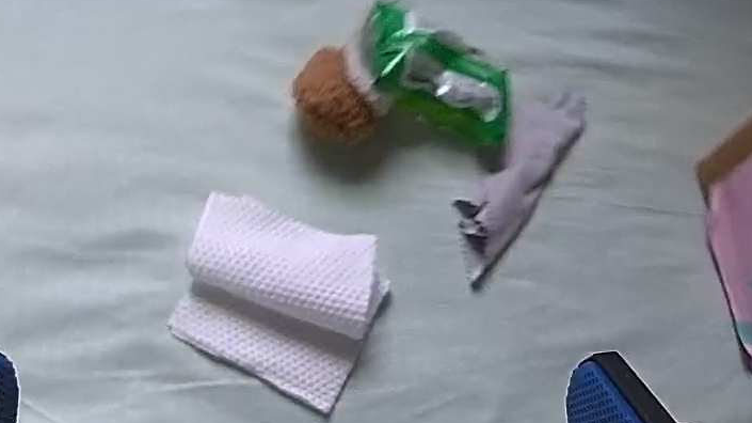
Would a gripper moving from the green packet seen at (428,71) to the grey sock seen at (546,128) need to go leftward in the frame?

no

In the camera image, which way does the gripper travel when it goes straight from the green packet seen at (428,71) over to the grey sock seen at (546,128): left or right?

right

